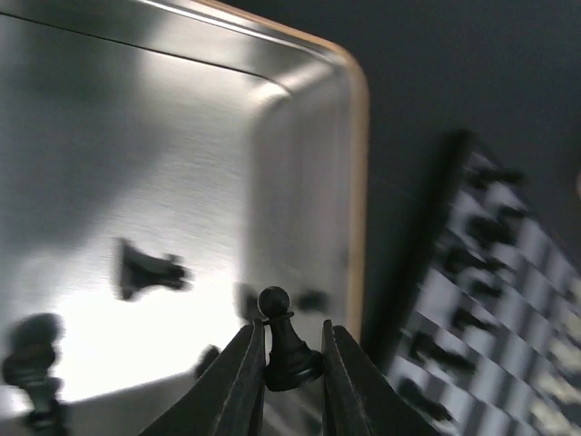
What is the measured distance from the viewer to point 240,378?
2.64 inches

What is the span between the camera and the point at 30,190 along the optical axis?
13.5 cm

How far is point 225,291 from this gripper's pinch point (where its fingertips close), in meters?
0.088

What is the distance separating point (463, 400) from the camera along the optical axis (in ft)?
0.878

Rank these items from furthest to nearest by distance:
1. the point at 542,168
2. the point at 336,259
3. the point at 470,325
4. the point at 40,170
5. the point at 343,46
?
the point at 542,168 > the point at 470,325 > the point at 343,46 > the point at 336,259 > the point at 40,170

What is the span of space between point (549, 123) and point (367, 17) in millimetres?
251

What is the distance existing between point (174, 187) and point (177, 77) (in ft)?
0.163

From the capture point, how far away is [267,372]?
0.087 meters

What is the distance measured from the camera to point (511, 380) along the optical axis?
0.997ft

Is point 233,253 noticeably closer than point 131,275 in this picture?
No

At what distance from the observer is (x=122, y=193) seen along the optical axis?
15.1 cm

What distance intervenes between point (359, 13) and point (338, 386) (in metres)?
0.220

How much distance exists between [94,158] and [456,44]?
26.3 cm

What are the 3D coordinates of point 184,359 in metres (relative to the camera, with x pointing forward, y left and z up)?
(0.169, 0.051, -0.066)

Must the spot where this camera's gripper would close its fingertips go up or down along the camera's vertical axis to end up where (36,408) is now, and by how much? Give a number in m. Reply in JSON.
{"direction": "down", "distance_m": 0.036}

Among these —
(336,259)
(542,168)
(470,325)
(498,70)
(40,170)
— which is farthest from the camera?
(542,168)

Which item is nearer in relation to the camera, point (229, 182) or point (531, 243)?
point (229, 182)

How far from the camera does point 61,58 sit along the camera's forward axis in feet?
0.449

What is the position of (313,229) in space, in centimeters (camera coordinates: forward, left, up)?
(18.6, -1.1, -0.5)

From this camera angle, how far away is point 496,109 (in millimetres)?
301

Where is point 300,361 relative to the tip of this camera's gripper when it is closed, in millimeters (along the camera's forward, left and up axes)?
(-9, -1, -1)

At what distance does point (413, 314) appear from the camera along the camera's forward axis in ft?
0.763

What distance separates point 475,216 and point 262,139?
0.170 meters

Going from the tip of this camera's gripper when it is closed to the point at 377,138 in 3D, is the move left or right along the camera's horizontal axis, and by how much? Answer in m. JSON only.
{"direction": "right", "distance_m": 0.055}

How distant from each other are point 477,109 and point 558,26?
0.556 ft

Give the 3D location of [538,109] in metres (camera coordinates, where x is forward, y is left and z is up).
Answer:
(0.340, -0.238, 0.107)
